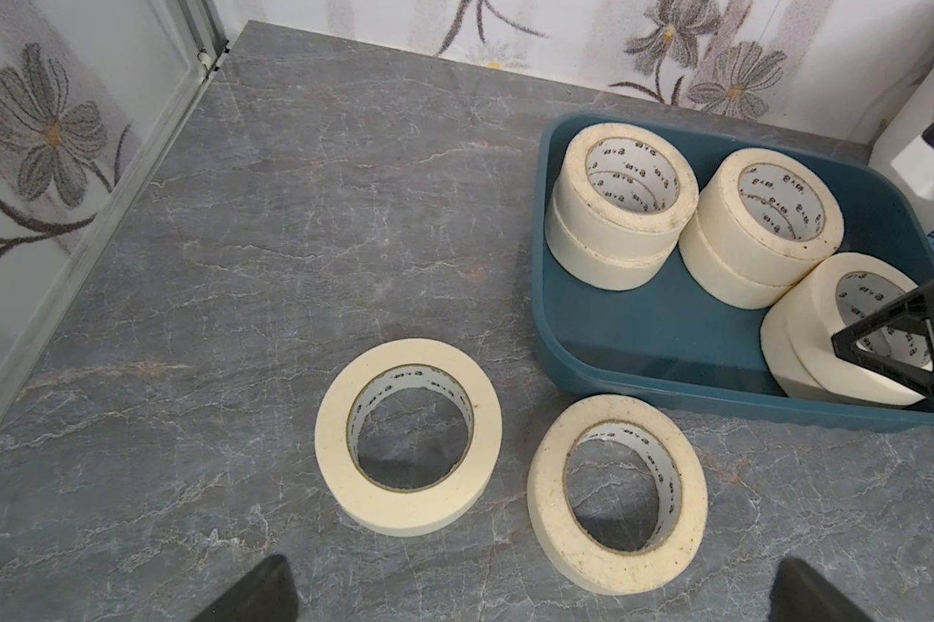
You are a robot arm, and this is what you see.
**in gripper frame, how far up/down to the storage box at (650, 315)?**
11.1 cm down

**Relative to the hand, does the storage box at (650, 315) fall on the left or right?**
right

